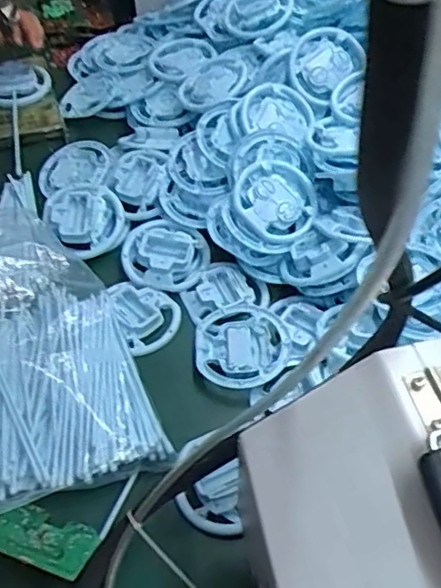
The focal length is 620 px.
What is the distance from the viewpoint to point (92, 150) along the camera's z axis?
35.05 inches

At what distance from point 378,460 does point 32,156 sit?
0.808 m

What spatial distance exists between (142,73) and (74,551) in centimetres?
76.0

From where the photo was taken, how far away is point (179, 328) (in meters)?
0.705

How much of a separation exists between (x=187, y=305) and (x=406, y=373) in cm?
42.9

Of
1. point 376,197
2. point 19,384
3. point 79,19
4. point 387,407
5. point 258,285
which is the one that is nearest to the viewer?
point 376,197

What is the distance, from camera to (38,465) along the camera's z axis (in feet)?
1.904

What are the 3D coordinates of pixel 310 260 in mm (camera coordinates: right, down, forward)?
(103, -38, 705)

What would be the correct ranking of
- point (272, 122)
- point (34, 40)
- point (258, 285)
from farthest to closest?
1. point (34, 40)
2. point (272, 122)
3. point (258, 285)

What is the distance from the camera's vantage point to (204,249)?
0.784 m

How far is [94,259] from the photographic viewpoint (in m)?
0.779

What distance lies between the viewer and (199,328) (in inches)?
27.46

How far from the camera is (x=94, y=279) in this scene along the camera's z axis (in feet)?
2.333

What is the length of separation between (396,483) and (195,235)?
515 millimetres

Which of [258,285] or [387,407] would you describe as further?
[258,285]

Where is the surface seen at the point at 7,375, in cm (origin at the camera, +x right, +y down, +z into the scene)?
(-21.9, 8.3, 63.4)

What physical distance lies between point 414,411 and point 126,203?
0.595 meters

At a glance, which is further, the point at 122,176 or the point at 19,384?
the point at 122,176

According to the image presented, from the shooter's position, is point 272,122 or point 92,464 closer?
point 92,464

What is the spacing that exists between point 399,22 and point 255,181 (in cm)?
65.4

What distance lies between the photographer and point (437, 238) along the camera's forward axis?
694 millimetres

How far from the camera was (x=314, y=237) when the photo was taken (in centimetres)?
73.1

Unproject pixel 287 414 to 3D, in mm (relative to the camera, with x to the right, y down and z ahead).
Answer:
(39, 71, 359)
